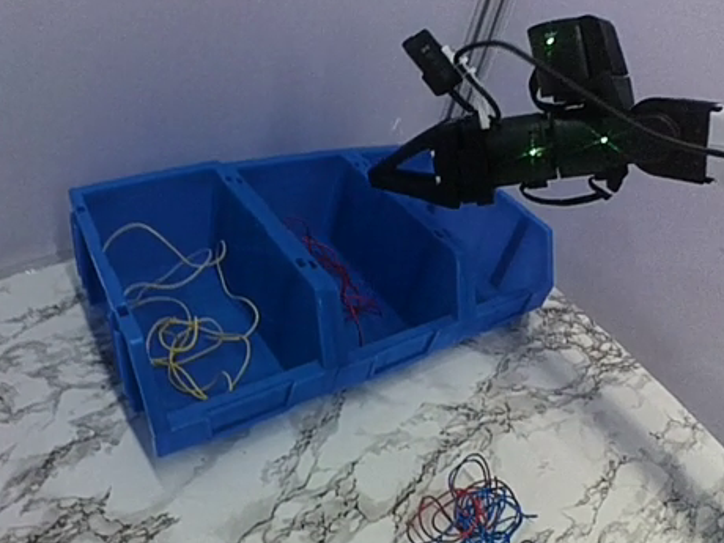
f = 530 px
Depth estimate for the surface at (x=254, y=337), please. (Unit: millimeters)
484
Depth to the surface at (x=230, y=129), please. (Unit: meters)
0.591
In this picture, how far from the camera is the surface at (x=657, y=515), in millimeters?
429
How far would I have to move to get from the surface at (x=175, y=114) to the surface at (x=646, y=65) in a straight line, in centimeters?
56.3
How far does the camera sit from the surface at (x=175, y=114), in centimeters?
53.2
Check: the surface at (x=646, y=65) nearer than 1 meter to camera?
yes
